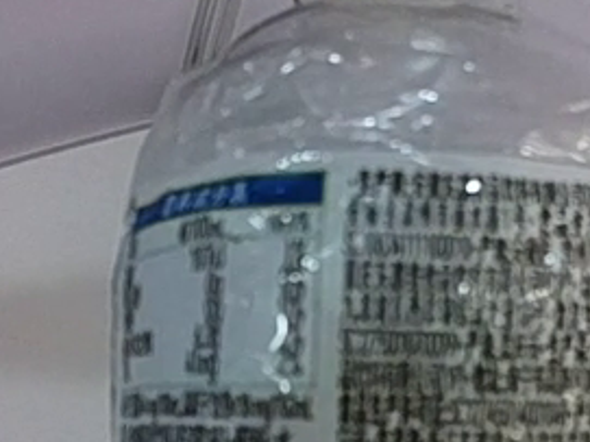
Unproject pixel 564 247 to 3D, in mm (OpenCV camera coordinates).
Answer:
(22, 2, 59)

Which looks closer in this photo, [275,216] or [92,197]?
[275,216]

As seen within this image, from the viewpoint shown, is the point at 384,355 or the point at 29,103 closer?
the point at 384,355

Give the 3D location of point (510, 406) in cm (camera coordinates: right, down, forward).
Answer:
(1.7, 1.4, 5.5)

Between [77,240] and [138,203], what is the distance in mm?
524

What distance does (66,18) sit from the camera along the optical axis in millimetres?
640

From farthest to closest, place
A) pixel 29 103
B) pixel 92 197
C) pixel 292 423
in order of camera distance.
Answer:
pixel 29 103 → pixel 92 197 → pixel 292 423

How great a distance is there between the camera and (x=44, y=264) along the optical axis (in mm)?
541

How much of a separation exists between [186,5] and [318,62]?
0.711 m

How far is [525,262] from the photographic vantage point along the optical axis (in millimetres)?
58

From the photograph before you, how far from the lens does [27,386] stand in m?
0.452

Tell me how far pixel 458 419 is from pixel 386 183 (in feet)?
0.065

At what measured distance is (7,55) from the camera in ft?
2.023

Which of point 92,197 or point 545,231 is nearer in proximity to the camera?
point 545,231

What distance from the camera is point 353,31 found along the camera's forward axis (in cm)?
7.1

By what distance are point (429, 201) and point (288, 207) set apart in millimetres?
11

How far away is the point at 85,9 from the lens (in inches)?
25.60

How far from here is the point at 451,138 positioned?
6.2cm

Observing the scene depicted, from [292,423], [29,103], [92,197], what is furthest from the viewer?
[29,103]

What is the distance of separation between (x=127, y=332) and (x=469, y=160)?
0.033 m

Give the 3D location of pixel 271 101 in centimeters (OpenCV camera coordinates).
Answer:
(-0.2, -1.1, 6.7)

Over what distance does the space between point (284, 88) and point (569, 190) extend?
0.088 feet

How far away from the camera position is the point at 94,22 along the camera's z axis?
66.7cm
